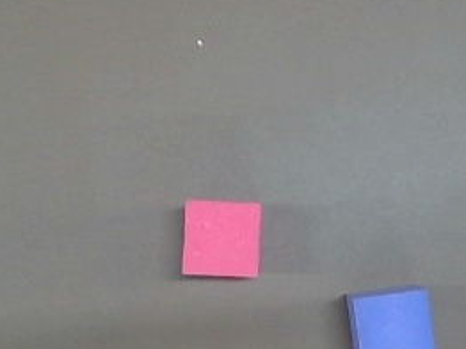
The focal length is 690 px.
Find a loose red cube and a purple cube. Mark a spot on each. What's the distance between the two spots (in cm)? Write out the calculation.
Loose red cube: at (223, 239), depth ≈ 54.3 cm
Purple cube: at (390, 330), depth ≈ 54.4 cm
Gap across the image ≈ 15.0 cm
Depth gap = 54.4 − 54.3 = 0.1 cm
Total distance = √(gap across the image² + depth gap²) = √(15.0² + 0.1²) = 15.0 cm
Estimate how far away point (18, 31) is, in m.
0.599
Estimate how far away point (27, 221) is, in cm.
60.0
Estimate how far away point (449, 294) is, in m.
0.603
